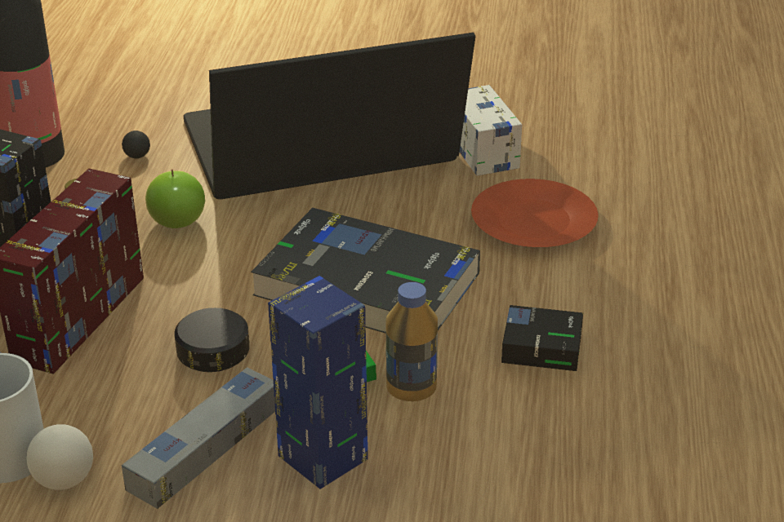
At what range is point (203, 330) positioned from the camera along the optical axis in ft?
5.329

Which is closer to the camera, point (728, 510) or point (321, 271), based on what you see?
point (728, 510)

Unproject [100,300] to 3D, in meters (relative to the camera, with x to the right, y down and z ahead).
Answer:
(-0.347, 0.047, 1.678)

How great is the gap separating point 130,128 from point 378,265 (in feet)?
1.806

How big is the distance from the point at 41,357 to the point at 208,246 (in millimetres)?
303

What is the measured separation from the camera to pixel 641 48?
229.4cm

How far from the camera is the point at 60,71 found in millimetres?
2235

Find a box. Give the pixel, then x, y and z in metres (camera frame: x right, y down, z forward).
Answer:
(319, 380), at (-0.071, 0.117, 1.380)

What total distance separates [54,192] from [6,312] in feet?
1.261

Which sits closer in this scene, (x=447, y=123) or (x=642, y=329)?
(x=642, y=329)

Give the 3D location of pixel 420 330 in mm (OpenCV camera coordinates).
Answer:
(30, 75, 1522)

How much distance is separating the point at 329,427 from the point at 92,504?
0.257m

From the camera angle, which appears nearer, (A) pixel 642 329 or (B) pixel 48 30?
(A) pixel 642 329

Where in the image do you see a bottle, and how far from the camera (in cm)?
(412,345), 152.9 cm

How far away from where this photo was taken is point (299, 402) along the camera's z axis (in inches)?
55.82

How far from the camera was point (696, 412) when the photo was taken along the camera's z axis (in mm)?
1557

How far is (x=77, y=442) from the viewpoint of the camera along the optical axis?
1.435 metres

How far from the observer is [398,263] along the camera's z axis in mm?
1734

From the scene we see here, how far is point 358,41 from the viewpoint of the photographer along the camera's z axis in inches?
91.34
